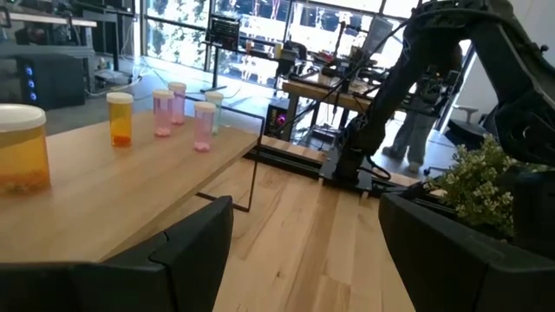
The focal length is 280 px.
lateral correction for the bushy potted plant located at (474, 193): right
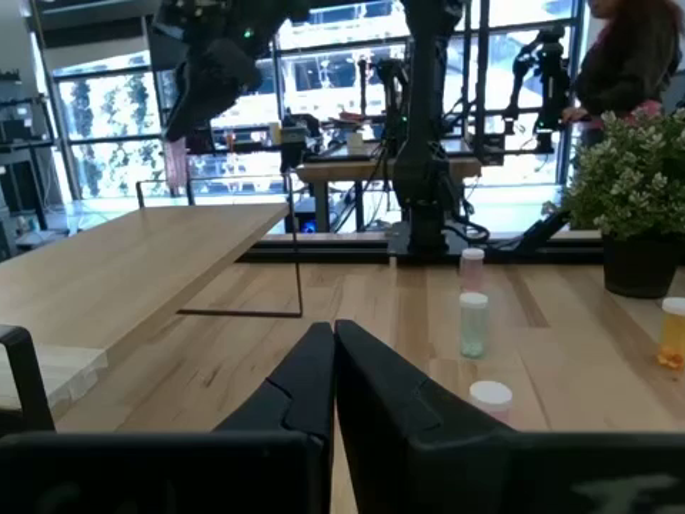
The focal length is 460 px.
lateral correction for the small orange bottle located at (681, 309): right
